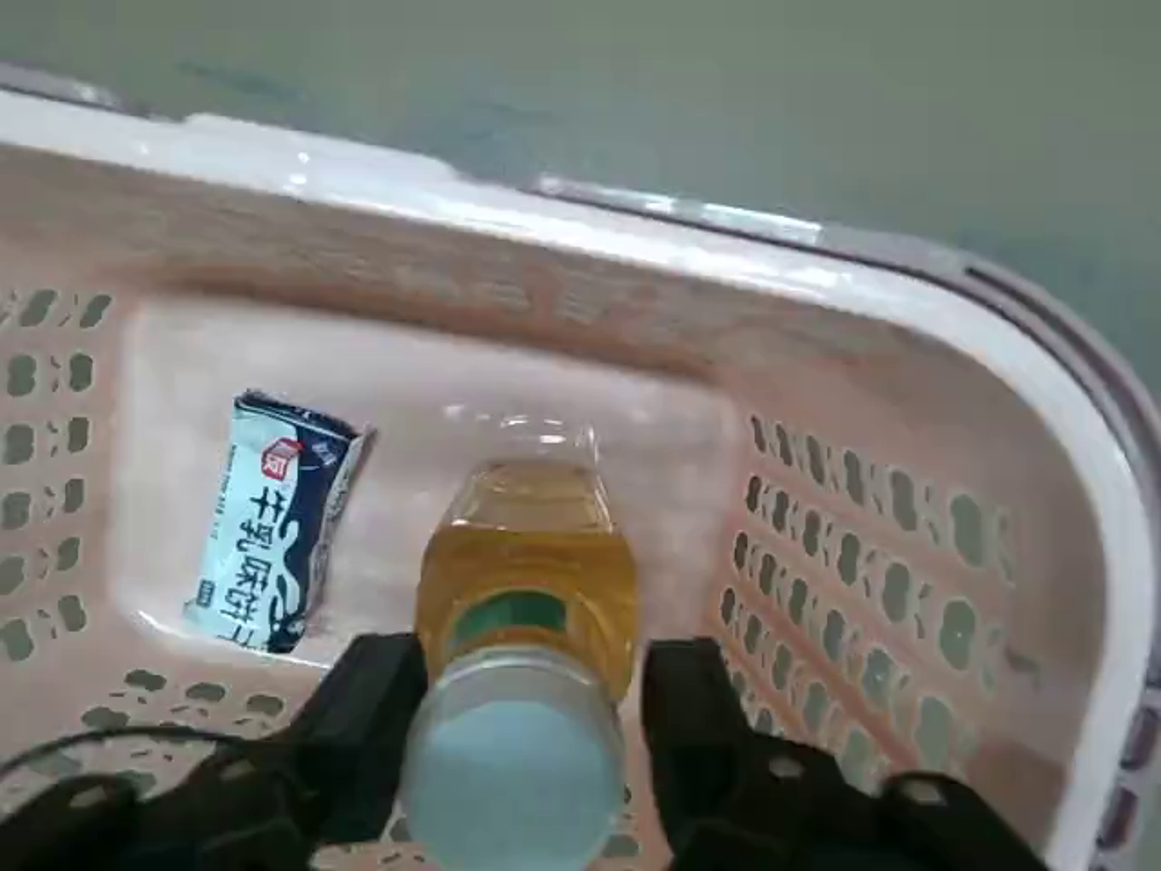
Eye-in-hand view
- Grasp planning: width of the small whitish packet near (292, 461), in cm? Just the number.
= 4.1
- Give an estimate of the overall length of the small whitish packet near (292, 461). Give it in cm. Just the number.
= 8.9
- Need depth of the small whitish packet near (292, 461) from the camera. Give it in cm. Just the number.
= 25.0
